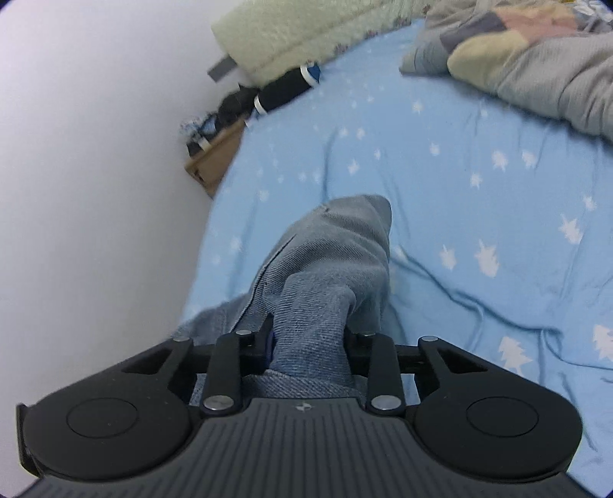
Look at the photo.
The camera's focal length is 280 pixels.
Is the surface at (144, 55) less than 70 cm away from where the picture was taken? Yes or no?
no

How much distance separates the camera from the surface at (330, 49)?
About 116.2 cm.

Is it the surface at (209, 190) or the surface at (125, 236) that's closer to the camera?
The surface at (125, 236), it seems.

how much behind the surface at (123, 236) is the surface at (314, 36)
19.9 cm behind.

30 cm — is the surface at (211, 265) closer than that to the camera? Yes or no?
no

